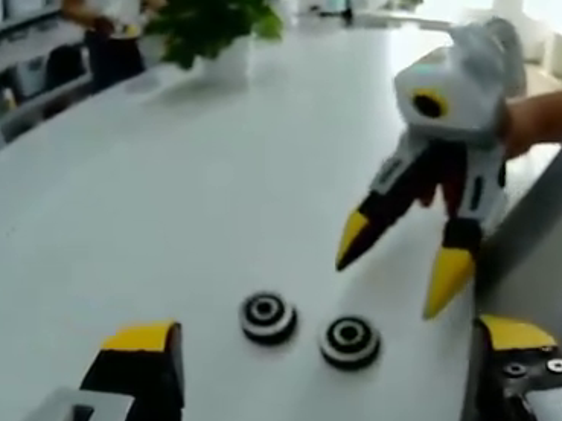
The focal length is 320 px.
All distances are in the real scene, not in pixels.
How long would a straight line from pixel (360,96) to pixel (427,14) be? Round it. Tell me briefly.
Pixel (360,96) and pixel (427,14) are 4.65m apart.
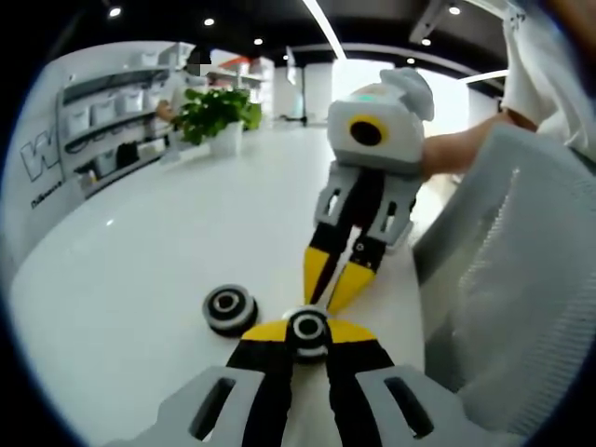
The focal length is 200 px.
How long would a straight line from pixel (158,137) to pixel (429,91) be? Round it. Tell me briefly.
Pixel (158,137) and pixel (429,91) are 3.12m apart.
